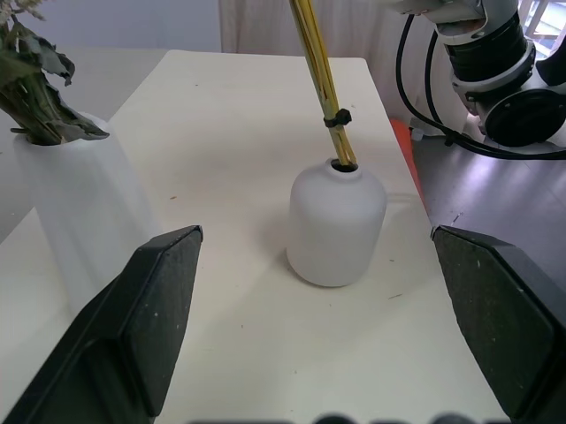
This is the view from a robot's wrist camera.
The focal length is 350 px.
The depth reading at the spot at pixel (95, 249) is 0.195 meters.
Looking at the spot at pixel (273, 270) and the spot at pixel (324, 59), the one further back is the spot at pixel (273, 270).
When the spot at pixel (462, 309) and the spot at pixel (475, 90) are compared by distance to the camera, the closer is the spot at pixel (462, 309).
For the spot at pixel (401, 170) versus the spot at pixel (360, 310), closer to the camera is the spot at pixel (360, 310).
